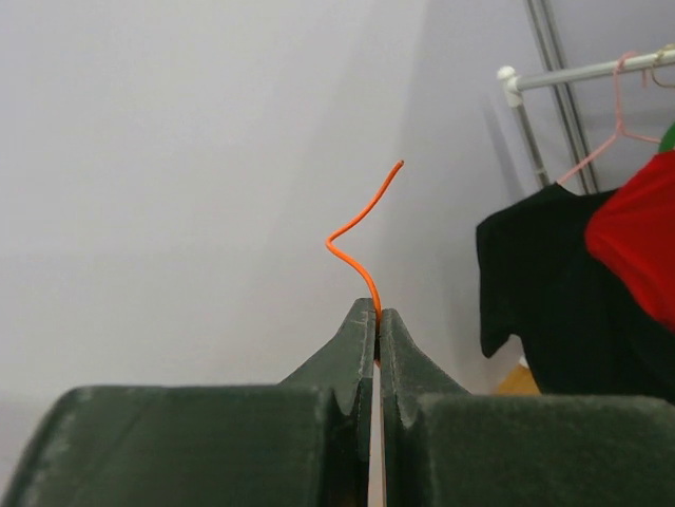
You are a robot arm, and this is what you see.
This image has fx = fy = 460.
The segment joining the surface at (x=39, y=343) and the surface at (x=162, y=257) has a length of 16.8 centimeters.
The distance from the camera to the surface at (x=39, y=343) comes out to 56.6 centimeters.
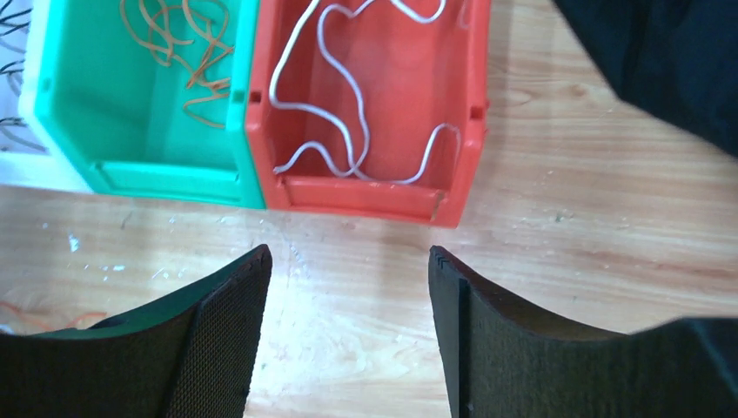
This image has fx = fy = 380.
The segment joining the surface at (x=121, y=151) and the surface at (x=63, y=195) has a length of 7.9 centimeters.
The distance from the camera to the surface at (x=123, y=96) comes out to 25.2 centimeters.
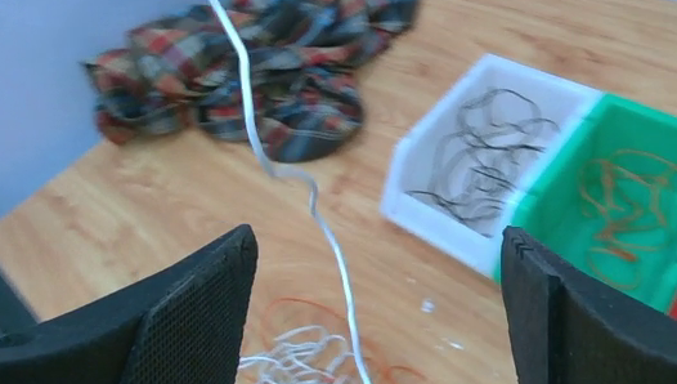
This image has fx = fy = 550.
The segment joining the surface at (x=153, y=315) and the surface at (x=135, y=231) has a length of 55.3 centimeters.
The distance from the camera to the surface at (x=153, y=315) comes out to 9.2 centimeters.
